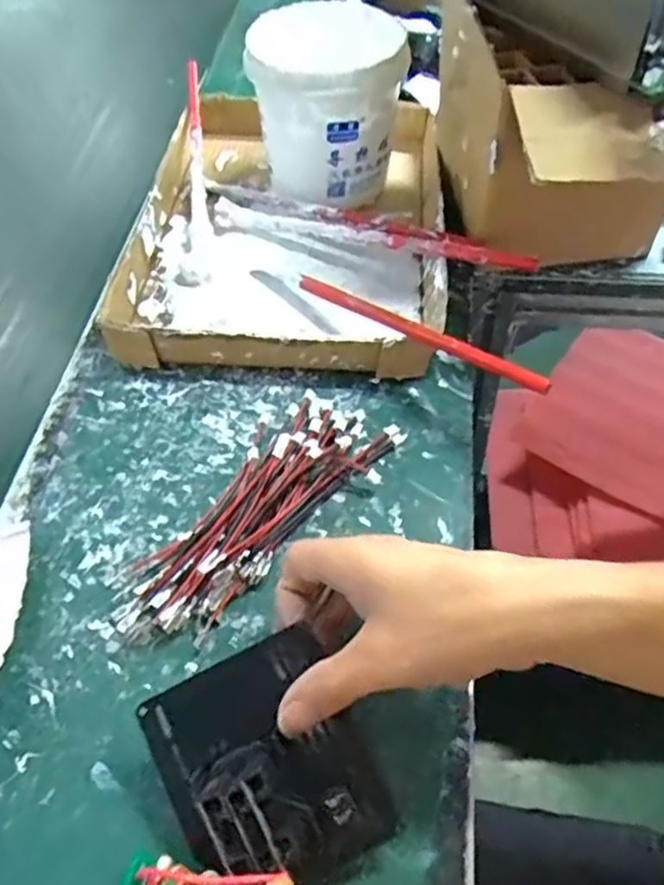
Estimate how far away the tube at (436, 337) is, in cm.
44.5
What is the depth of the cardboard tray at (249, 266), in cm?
55.7
